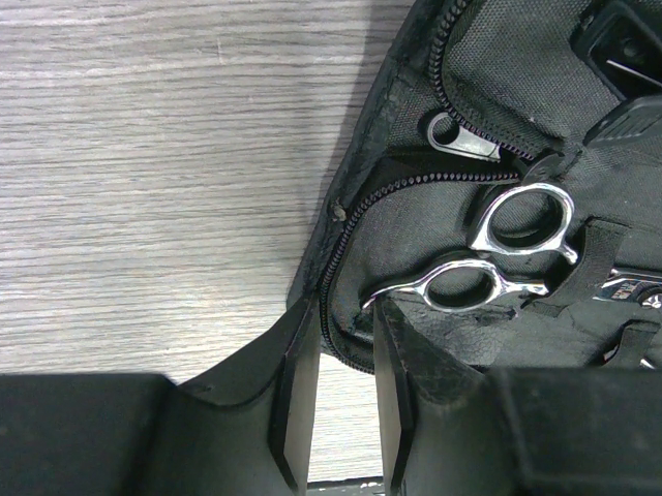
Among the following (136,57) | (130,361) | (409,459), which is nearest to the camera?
(409,459)

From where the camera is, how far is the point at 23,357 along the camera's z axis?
0.166 meters

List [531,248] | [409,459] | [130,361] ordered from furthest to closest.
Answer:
[130,361], [531,248], [409,459]

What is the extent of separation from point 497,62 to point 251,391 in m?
0.092

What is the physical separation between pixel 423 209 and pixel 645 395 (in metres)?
0.101

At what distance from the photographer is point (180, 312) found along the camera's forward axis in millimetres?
156

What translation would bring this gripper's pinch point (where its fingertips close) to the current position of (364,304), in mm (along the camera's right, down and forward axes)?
(7, 1, 3)

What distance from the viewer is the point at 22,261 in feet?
0.453

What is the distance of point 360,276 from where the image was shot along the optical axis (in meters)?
0.146

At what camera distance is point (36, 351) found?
0.164 m

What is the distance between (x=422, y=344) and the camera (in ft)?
0.317

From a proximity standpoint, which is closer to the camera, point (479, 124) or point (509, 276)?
point (479, 124)

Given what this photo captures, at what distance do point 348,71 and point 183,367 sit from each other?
128 mm

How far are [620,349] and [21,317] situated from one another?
22.1cm

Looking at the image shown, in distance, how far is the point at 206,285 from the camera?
5.84 inches

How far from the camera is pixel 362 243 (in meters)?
0.138

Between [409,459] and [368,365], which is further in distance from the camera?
[368,365]

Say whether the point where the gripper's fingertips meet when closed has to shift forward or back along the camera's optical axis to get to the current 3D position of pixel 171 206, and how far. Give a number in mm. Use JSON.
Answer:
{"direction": "back", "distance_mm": 21}

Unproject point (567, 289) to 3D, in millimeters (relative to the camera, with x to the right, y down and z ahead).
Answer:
(82, 14, 150)

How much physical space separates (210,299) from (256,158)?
5.6 centimetres

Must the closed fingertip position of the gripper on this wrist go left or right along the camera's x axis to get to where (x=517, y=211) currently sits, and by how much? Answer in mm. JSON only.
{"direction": "right", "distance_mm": 53}

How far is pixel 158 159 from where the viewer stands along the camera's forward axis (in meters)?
0.119

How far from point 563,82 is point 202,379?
4.21 inches

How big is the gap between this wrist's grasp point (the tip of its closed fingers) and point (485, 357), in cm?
6.9

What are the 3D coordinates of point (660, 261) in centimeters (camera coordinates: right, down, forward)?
(11.6, 0.5, 15.0)

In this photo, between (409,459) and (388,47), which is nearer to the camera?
(409,459)

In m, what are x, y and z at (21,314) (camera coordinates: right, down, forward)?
(-0.103, 0.022, 0.152)
